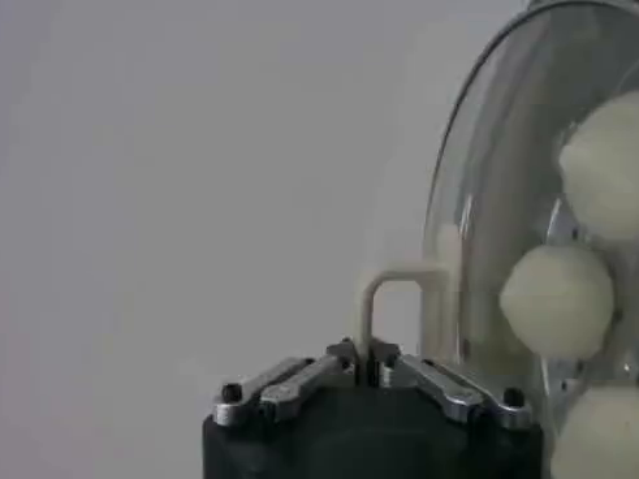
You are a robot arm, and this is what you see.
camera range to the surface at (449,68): 51 centimeters
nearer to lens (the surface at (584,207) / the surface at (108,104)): the surface at (584,207)
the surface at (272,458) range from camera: 10 centimeters
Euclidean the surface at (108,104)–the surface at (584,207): 52 centimeters
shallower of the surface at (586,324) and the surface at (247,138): the surface at (586,324)
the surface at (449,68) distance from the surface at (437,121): 6 centimeters
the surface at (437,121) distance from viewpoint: 52 centimeters
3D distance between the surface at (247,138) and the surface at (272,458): 47 centimeters
